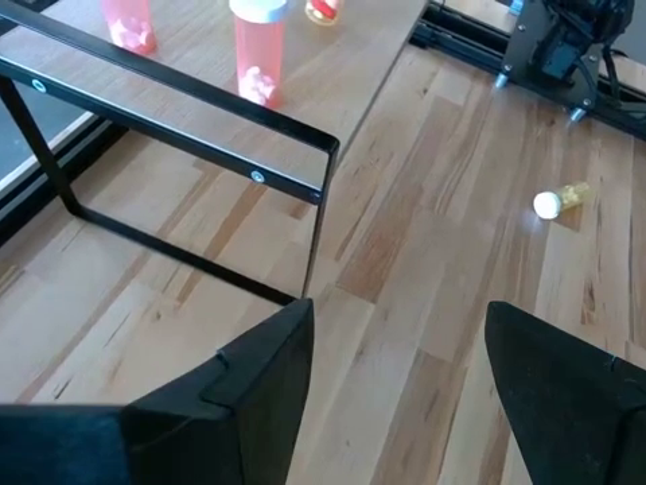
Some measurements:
In a straight line, how far is the white cap at (547, 201) from the fingertips?
Answer:
Close to 0.377 m.
left/right + up/down from the gripper axis to the red-pink bottle at (260, 42)
Answer:
Needs 0.065 m to the left and 0.077 m up to point at the red-pink bottle at (260, 42).
What's the along-axis gap between the gripper tips and the red-pink bottle at (260, 42)?
Answer:
Looks like 0.141 m.
